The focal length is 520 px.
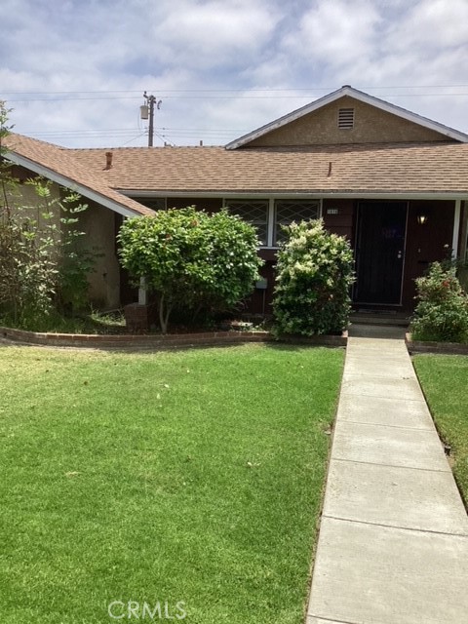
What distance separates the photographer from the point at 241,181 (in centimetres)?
1151

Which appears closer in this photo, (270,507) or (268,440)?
(270,507)

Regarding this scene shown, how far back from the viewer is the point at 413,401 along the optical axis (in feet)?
19.0

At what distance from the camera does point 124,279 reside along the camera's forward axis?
39.9 ft

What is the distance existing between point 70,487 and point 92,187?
7.56m

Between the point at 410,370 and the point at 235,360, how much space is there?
2419 mm

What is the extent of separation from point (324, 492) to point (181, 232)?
19.3ft

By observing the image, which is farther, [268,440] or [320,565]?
[268,440]

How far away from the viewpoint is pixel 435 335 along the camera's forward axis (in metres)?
8.43

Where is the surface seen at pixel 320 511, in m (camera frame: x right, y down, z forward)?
(0.56, 1.30, 3.38)

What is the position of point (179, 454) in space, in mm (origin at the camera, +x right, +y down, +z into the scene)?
(-427, 1127, 4090)

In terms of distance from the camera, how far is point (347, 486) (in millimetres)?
3740

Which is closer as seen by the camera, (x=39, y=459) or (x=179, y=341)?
(x=39, y=459)

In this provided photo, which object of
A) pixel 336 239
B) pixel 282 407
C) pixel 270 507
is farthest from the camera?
pixel 336 239

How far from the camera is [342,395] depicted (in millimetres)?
5980

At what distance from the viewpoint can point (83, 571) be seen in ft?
8.70

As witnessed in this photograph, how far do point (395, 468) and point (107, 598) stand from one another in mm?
2462

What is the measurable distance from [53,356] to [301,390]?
379cm

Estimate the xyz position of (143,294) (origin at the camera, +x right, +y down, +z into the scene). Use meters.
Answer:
(-1.65, -0.31, 9.46)

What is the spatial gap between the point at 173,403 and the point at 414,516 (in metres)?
2.75

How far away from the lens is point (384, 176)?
431 inches

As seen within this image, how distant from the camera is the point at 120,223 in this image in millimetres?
12273

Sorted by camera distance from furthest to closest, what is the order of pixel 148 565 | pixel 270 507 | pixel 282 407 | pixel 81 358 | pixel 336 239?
pixel 336 239, pixel 81 358, pixel 282 407, pixel 270 507, pixel 148 565
